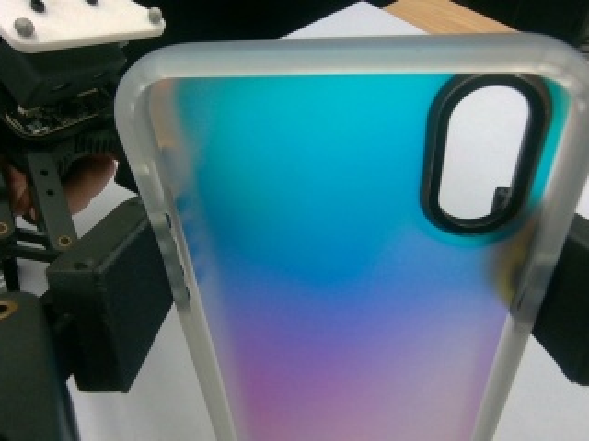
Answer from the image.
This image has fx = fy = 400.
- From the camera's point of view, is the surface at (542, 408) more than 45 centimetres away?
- no
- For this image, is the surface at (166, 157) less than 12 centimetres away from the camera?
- yes
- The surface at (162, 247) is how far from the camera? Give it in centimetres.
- The camera is 8.1 centimetres from the surface at (162, 247).
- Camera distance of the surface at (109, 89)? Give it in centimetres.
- Close to 20.3 centimetres.
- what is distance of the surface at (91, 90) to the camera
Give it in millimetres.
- Roughly 192 millimetres.
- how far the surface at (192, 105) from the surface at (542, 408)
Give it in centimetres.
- 25.7 centimetres
